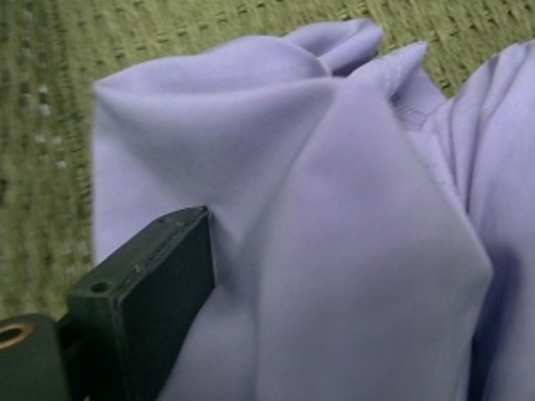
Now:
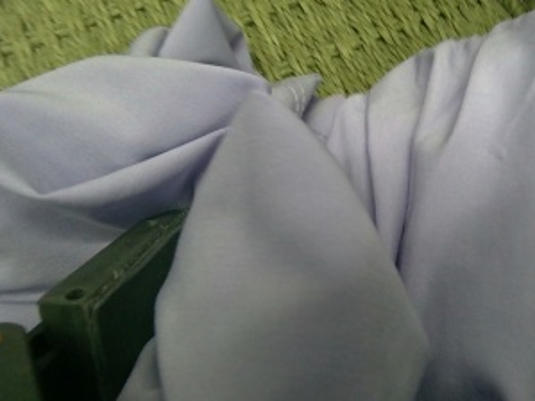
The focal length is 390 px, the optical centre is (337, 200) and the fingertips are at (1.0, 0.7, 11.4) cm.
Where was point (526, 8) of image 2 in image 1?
out of view
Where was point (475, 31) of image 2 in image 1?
out of view
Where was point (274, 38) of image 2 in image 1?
[385, 24]
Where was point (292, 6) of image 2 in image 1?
out of view
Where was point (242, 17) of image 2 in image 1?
[359, 6]
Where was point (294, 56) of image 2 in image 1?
[401, 39]
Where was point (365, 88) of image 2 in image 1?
[459, 67]
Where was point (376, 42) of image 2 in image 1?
[469, 29]
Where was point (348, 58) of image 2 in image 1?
[445, 42]
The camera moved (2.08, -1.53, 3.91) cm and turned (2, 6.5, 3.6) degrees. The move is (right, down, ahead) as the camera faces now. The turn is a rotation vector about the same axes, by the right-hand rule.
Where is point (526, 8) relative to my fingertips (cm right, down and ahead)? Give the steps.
Match in image 1: out of view, so can't triangulate
Estimated depth ≈ 15.1 cm
Right of the camera = (x - centre x) · depth / focal length = (526 - 337) · 15.1 / 390 = 7.3 cm
Down from the camera = (y - centre y) · depth / focal length = (8 - 200) · 15.1 / 390 = -7.4 cm
Offset = (right, down, depth) - fingertips = (7.3, -7.4, 15.1) - (1.0, 0.7, 11.4) = (6.3, -8.1, 3.7) cm
Between the fingers? no
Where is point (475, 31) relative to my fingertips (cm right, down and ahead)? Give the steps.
Match in image 1: out of view, so can't triangulate
Estimated depth ≈ 15.1 cm
Right of the camera = (x - centre x) · depth / focal length = (475 - 337) · 15.1 / 390 = 5.3 cm
Down from the camera = (y - centre y) · depth / focal length = (31 - 200) · 15.1 / 390 = -6.5 cm
Offset = (right, down, depth) - fingertips = (5.3, -6.5, 15.1) - (1.0, 0.7, 11.4) = (4.3, -7.2, 3.7) cm
Between the fingers? no
